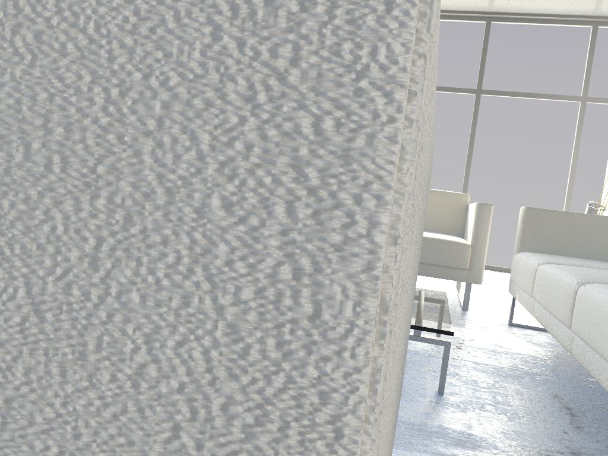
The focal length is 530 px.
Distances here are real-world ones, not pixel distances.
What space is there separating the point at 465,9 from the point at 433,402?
469 centimetres

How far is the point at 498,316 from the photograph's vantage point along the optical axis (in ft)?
9.17

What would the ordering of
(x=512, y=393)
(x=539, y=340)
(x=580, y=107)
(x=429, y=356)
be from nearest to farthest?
(x=512, y=393)
(x=429, y=356)
(x=539, y=340)
(x=580, y=107)

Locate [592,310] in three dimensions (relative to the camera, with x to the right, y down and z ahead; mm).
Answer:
(708, 202, 1291)

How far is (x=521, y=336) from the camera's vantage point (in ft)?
7.80

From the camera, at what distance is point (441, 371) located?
4.85 ft

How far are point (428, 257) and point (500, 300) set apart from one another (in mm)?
813

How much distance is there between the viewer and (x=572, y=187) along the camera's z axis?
5033 mm

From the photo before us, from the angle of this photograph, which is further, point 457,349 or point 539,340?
point 539,340

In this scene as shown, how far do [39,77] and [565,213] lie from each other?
8.84ft

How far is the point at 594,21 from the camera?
4.95m

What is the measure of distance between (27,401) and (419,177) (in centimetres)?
17

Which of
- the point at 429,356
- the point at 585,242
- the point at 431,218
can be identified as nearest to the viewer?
the point at 429,356

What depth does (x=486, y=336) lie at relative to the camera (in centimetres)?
229

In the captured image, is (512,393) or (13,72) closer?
(13,72)

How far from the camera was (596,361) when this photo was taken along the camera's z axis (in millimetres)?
1264

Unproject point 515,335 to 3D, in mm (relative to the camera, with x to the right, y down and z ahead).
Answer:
(958, 486, 2389)

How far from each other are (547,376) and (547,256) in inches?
23.7

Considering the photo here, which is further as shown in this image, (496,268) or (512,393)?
(496,268)

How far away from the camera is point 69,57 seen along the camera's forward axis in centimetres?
18

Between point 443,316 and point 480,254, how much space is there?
1293 millimetres

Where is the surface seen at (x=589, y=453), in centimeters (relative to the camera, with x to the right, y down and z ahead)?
(66, 52, 121)

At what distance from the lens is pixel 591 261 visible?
87.3 inches
